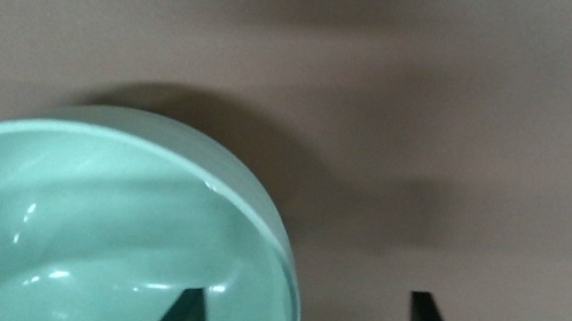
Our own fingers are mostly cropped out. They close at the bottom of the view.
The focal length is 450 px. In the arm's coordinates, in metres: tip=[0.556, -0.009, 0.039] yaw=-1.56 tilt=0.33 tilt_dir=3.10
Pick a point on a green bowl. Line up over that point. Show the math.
Green bowl: pixel (108, 248)
Spot straight below the gripper: (316, 240)
Offset right in the picture ≈ -0.088 m
Offset up in the picture ≈ 0.005 m
Picture right, in the arm's axes = (cos(yaw), sin(yaw)) = (cos(-1.56), sin(-1.56)) = (0.011, -1.000)
Picture up, in the arm's axes = (-sin(yaw), cos(yaw)) = (1.000, 0.011)
Move = offset right × picture right + offset up × picture up = -0.088 × (0.011, -1.000) + 0.005 × (1.000, 0.011) = (0.004, 0.088) m
New position = tip + move = (0.556, -0.009) + (0.004, 0.088) = (0.560, 0.079) m
Distance to move = √(0.004² + 0.088²) = 0.088 m
Lined up already (within 0.02 m)? 0.088 ≥ 0.02, so no
